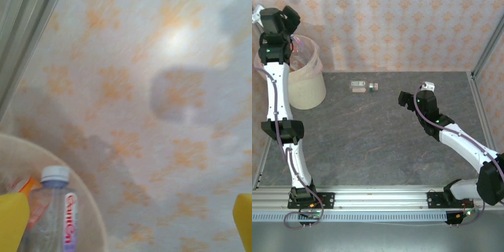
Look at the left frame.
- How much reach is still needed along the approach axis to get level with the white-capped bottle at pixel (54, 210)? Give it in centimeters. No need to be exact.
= 10
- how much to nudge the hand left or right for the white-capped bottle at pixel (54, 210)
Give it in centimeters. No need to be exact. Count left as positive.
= +9
